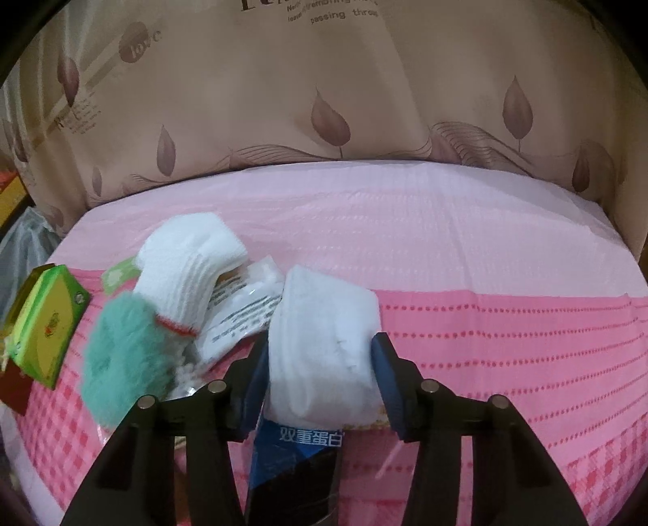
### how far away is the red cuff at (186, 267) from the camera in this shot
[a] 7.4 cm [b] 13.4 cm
b

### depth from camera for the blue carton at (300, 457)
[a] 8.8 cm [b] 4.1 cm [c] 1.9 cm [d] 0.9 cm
a

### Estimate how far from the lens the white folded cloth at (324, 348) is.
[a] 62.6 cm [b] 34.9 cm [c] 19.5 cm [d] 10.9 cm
d

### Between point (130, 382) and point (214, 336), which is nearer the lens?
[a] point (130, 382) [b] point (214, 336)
a

